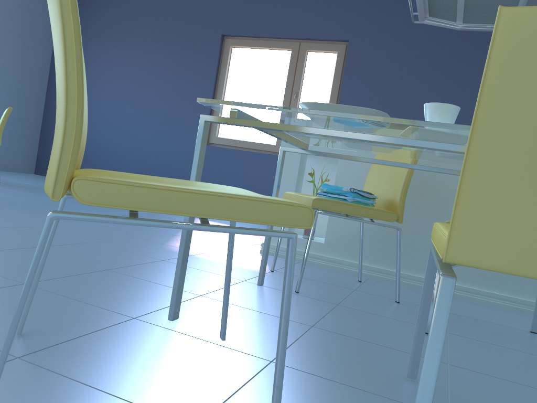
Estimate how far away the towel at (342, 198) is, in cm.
202.7
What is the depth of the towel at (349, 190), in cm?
202.8
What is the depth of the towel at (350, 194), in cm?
202.9
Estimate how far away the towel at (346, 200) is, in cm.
203.3
